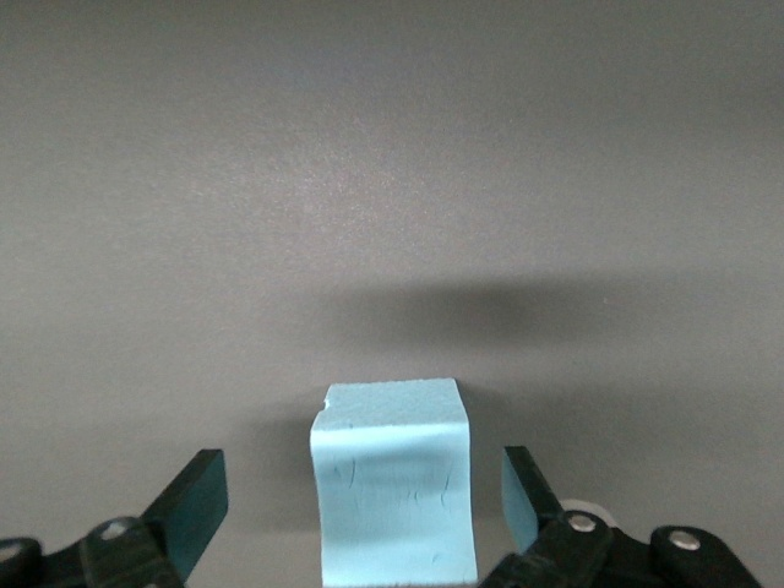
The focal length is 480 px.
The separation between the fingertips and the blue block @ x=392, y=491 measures 0.010 m.
